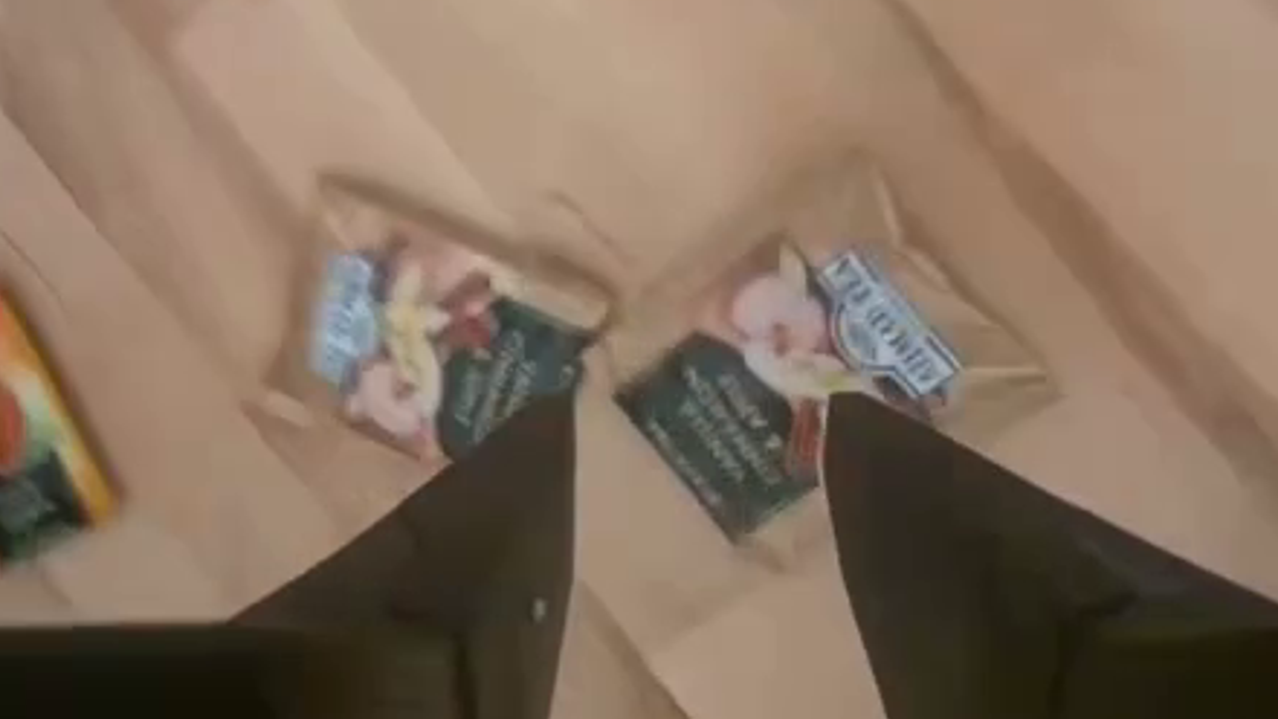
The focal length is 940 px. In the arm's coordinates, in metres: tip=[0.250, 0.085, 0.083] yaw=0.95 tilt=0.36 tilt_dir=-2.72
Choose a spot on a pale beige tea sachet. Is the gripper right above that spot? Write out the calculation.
Pale beige tea sachet: pixel (798, 378)
Going straight down, the gripper lands at: (807, 286)
Offset right in the image ≈ -0.001 m
Offset up in the image ≈ -0.019 m
Image right, in the arm's axes = (cos(yaw), sin(yaw)) = (cos(0.95), sin(0.95)) = (0.582, 0.813)
Image up, in the arm's axes = (-sin(yaw), cos(yaw)) = (-0.813, 0.582)
Move = offset right * image right + offset up * image up = -0.001 * (0.582, 0.813) + (-0.019) * (-0.813, 0.582) = (0.015, -0.012) m
Goal = tip + move = (0.250, 0.085) + (0.015, -0.012) = (0.265, 0.073) m
Distance to move = sqrt(0.015^2 + (-0.012)^2) = 0.019 m
Lined up (within 0.02 m)? 0.019 < 0.02, so yes
